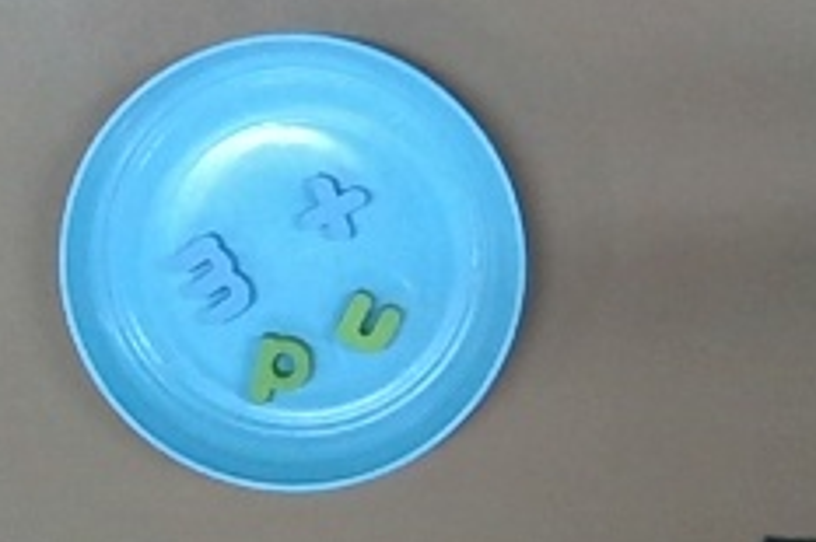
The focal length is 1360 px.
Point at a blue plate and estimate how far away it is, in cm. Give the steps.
Location: (295, 225)
Endpoints: (57, 262), (523, 262)
Size in the image = 523 - 57 = 466 px
True size ≈ 20.0 cm
Distance from the camera = focal length · true size / size in the image = 1360 · 20.0 / 466 = 58.4 cm
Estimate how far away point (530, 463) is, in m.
0.613
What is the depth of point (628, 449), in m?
0.613
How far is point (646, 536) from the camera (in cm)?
61.6
